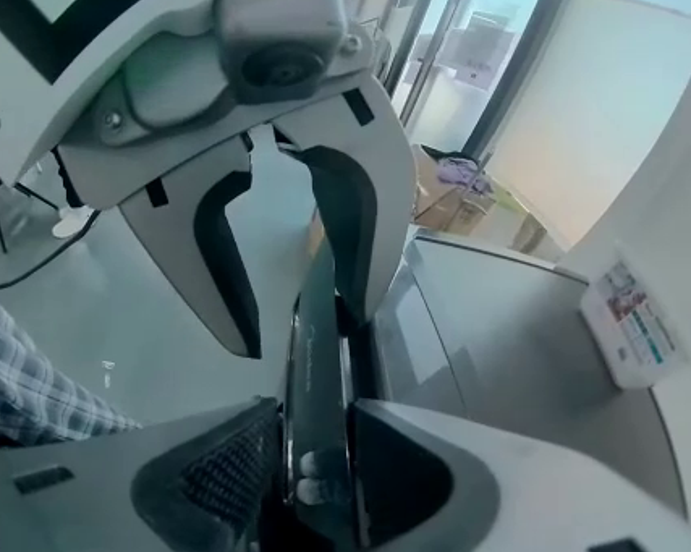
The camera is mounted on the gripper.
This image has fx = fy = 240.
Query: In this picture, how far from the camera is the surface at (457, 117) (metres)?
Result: 1.575 m.
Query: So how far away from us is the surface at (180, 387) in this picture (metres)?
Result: 0.778 m.
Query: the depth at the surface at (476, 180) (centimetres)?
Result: 98.6 cm.
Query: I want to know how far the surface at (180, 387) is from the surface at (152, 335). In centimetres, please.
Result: 27.3 cm.
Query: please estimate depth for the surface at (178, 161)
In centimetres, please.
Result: 8.5 cm.
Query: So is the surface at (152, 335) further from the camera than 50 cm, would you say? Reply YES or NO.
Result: YES.
